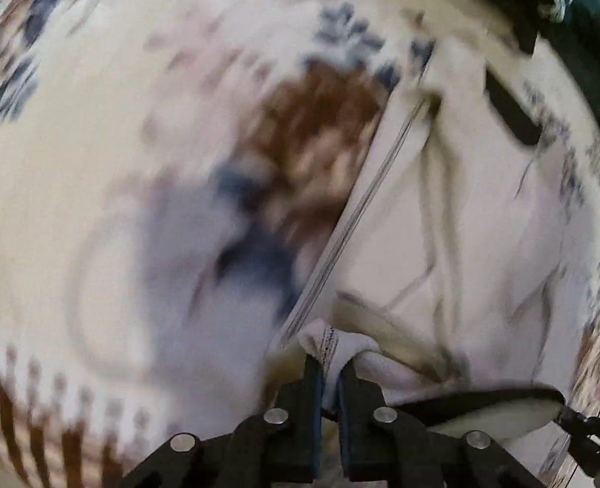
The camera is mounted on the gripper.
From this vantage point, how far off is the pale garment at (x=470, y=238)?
Approximately 22.5 cm
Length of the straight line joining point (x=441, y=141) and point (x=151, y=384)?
Approximately 28.6 cm
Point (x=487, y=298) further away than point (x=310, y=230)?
Yes
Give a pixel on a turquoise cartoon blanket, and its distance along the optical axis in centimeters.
No turquoise cartoon blanket in view, so I can't say.
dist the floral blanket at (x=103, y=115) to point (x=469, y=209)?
Approximately 29.0 cm
